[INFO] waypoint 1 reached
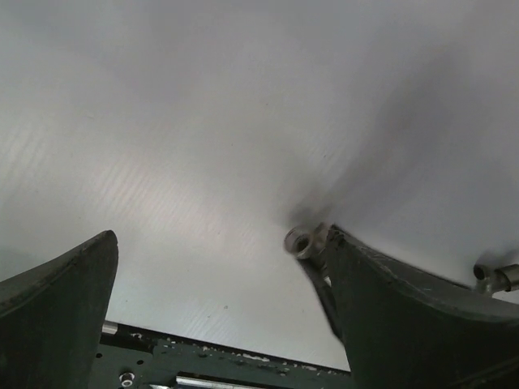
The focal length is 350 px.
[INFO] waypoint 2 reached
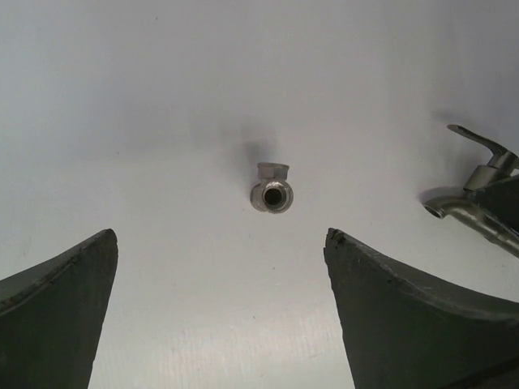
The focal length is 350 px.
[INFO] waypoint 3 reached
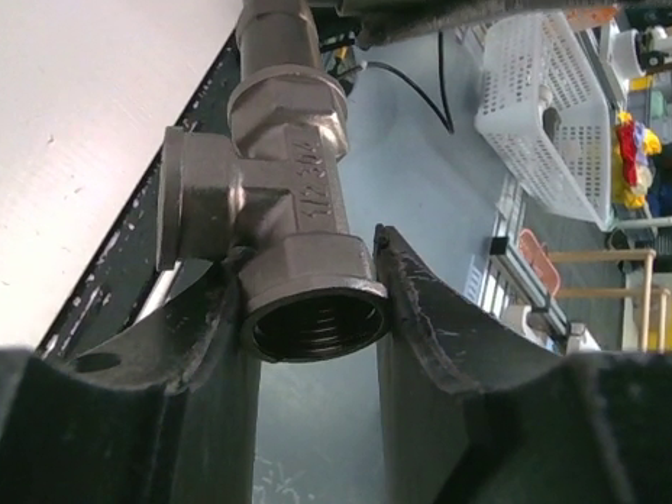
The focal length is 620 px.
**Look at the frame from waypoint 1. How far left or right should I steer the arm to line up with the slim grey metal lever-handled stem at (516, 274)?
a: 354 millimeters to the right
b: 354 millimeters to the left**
a

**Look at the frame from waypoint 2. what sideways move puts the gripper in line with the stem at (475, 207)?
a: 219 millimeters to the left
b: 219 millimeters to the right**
b

